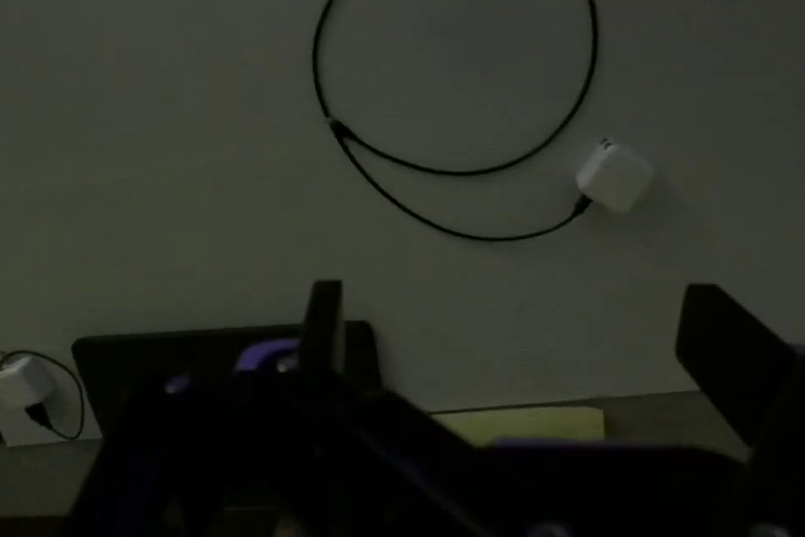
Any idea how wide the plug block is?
5.2 centimetres.
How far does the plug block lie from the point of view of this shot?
47.8 centimetres.
